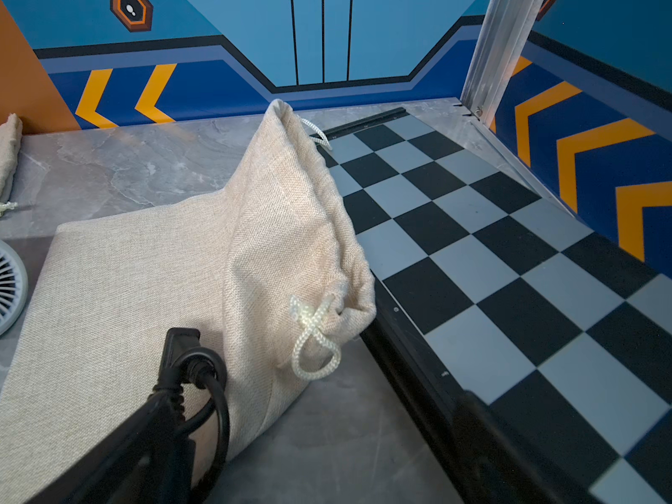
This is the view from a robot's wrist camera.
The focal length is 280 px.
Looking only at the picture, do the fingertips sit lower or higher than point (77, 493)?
In the picture, the fingertips appear higher than point (77, 493).
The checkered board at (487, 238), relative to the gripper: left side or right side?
Should be right.
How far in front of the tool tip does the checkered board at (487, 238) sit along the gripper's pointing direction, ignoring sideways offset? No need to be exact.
Still 0.10 metres.
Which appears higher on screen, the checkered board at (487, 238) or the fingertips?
The checkered board at (487, 238) is higher in the 2D image.
